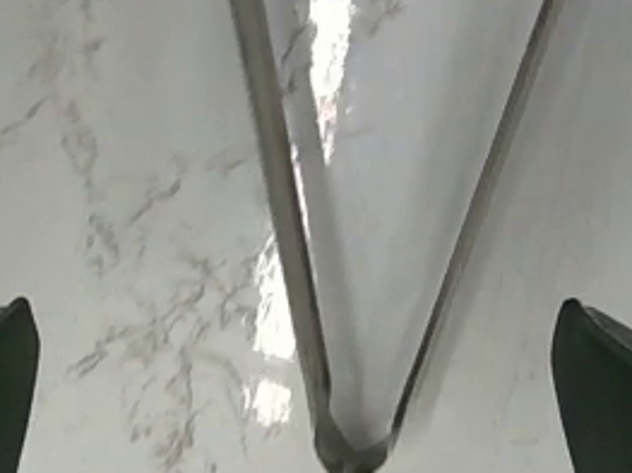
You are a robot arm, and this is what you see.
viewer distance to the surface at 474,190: 26 cm
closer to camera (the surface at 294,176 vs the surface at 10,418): the surface at 10,418
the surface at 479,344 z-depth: 27 cm
